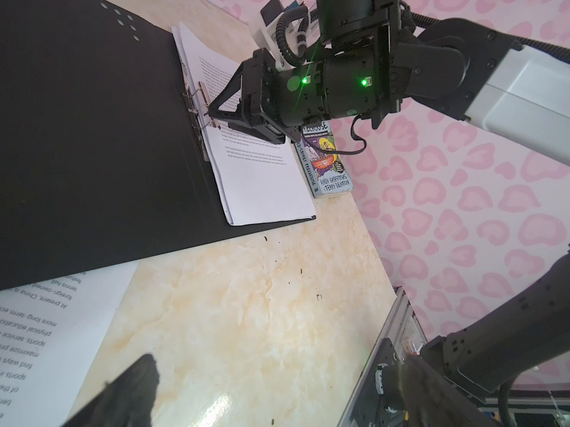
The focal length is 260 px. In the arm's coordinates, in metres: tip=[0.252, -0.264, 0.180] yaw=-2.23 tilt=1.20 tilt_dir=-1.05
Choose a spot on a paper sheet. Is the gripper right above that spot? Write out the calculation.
Paper sheet: pixel (11, 344)
Spot straight below the gripper: (116, 386)
Gap right in the picture ≈ -0.069 m
Gap up in the picture ≈ 0.020 m
Picture right, in the arm's axes = (cos(yaw), sin(yaw)) = (cos(-2.23), sin(-2.23)) = (-0.612, -0.790)
Picture up, in the arm's axes = (-sin(yaw), cos(yaw)) = (0.790, -0.612)
Move = gap right · picture right + gap up · picture up = -0.069 · (-0.612, -0.790) + 0.020 · (0.790, -0.612) = (0.058, 0.042) m
New position = tip + move = (0.252, -0.264) + (0.058, 0.042) = (0.310, -0.222) m
Distance to move = √(0.058² + 0.042²) = 0.072 m
Lined up (within 0.02 m)? 0.072 ≥ 0.02, so no
